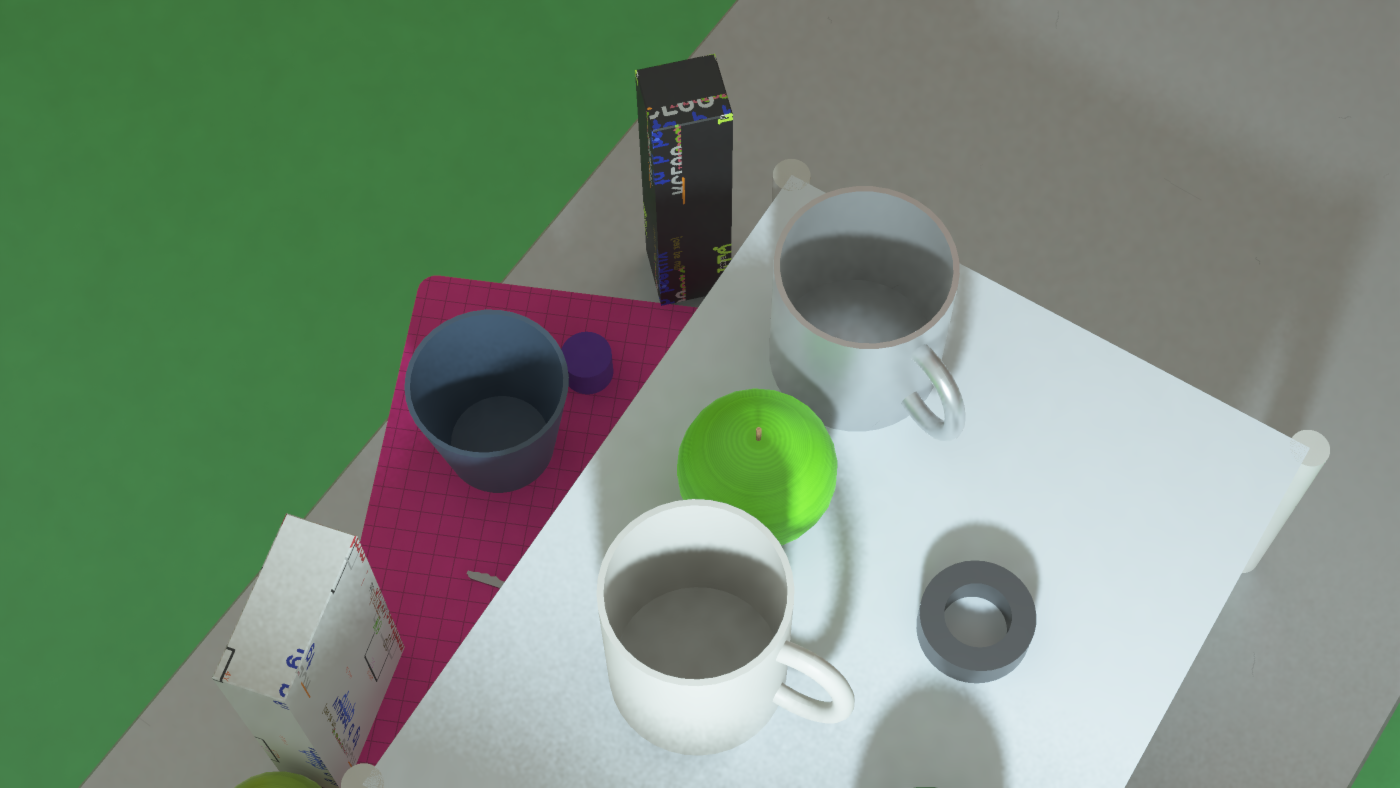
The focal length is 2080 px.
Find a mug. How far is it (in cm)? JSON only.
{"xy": [866, 295], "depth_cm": 107.4}
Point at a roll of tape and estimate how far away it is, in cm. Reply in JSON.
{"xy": [987, 588], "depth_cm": 99.4}
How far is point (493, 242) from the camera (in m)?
2.129
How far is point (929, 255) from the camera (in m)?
1.019
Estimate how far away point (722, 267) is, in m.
1.223
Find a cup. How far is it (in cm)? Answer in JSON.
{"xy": [489, 397], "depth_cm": 121.9}
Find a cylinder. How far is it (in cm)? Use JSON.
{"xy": [588, 362], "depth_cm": 120.7}
